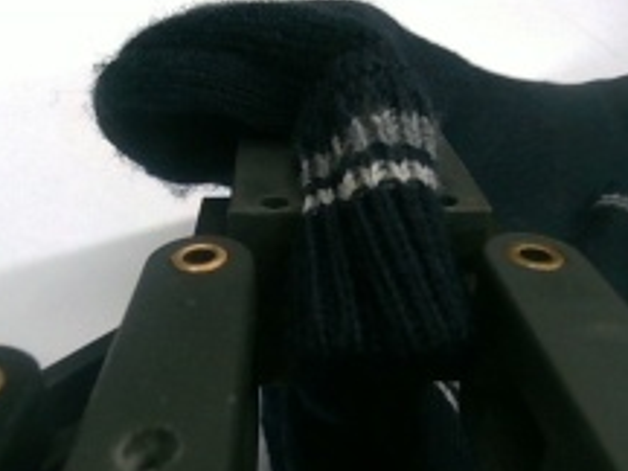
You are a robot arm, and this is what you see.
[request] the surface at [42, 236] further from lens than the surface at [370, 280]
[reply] Yes.
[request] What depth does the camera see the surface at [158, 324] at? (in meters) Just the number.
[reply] 0.067
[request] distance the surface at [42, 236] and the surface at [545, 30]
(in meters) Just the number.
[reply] 0.309
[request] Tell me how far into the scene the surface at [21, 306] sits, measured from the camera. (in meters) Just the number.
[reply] 0.185
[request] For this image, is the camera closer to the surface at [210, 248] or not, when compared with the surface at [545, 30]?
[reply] Yes.
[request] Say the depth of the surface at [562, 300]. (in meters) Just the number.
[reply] 0.072
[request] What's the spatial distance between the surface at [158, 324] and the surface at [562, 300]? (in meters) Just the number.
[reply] 0.045
